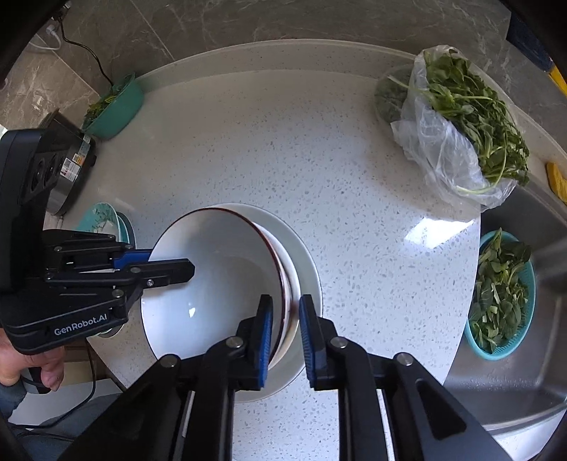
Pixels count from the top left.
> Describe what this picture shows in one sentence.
Two black grippers work with white dishes on a speckled kitchen counter, with leafy greens in a plastic bag and in a teal basket in the sink at the right.
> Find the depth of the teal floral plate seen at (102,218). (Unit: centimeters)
24.2
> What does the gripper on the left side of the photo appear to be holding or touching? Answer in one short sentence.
It appears to be holding the edge of a white dish with a dark rim.
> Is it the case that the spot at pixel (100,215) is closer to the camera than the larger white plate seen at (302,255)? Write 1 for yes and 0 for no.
0
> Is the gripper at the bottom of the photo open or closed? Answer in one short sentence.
It is partly open, with a gap between its two jaws.
